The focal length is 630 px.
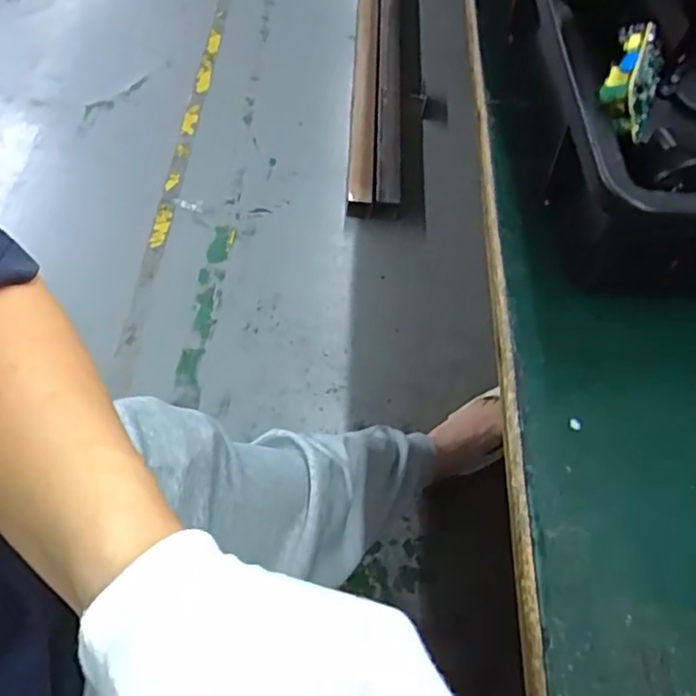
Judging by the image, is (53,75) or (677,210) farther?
(53,75)

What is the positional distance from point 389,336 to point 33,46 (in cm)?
112.7

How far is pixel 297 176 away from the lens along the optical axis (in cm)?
130.9

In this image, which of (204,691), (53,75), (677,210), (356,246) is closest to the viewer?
(204,691)

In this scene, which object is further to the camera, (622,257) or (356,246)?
(356,246)

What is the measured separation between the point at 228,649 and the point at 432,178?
4.215 ft

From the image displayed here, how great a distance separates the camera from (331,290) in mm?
1198

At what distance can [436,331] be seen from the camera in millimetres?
1173

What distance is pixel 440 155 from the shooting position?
1372 mm

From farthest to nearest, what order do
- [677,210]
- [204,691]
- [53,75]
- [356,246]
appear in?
1. [53,75]
2. [356,246]
3. [677,210]
4. [204,691]

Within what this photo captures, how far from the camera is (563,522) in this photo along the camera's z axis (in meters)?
0.27

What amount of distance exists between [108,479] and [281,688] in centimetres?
9.5

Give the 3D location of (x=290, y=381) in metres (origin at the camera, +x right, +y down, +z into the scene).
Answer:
(-0.099, 0.058, 1.095)

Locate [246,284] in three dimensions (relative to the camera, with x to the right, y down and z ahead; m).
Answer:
(-0.191, -0.120, 1.192)

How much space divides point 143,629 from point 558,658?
0.15 metres

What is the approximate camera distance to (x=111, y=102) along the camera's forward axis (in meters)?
1.41

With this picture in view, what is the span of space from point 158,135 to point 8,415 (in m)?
1.30

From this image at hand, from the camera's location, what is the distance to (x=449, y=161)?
1.35m

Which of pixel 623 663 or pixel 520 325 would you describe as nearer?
pixel 623 663

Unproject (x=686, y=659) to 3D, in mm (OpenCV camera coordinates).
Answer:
(130, 119, 242)

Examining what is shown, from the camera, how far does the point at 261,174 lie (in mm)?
1322

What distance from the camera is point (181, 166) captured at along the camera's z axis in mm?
1335

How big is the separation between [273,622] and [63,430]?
0.368ft
